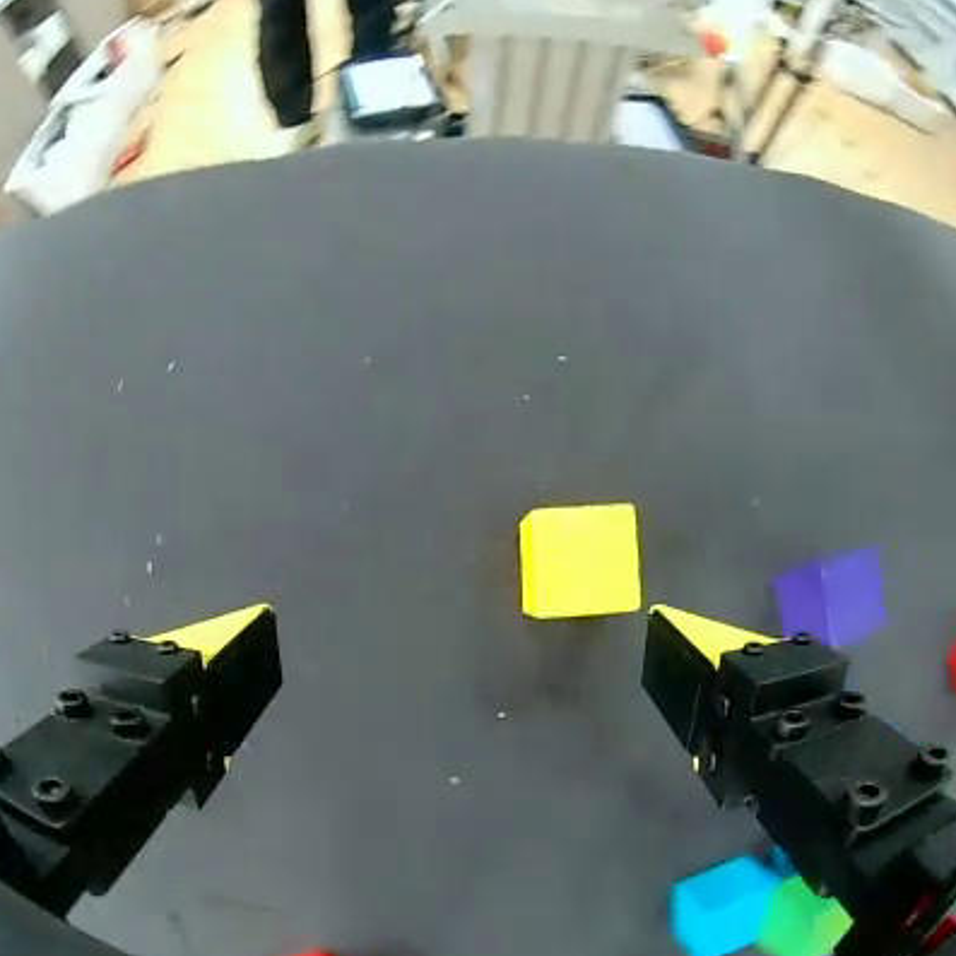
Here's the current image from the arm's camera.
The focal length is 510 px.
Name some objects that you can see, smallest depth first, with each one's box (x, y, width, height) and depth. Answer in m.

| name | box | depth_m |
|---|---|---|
| purple cube | [773, 547, 113, 101] | 0.133 |
| yellow cube | [520, 503, 121, 116] | 0.135 |

